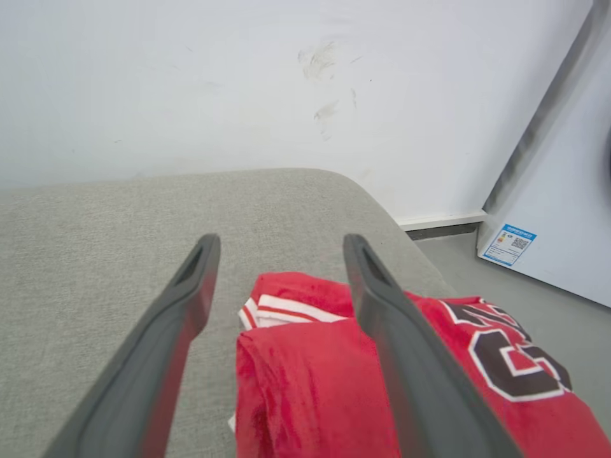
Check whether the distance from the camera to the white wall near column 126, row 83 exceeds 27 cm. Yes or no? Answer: Yes
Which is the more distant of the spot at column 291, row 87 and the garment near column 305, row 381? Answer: The spot at column 291, row 87, I'd say.
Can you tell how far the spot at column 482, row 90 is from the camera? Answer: 65.7 cm.
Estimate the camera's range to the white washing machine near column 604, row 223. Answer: 68.0 cm, roughly.
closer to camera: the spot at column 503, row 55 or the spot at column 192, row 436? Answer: That would be the spot at column 192, row 436.
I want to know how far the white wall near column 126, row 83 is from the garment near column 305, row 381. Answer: 49.9 cm or so.
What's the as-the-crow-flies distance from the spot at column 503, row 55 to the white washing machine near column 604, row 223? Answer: About 41.1 cm apart.
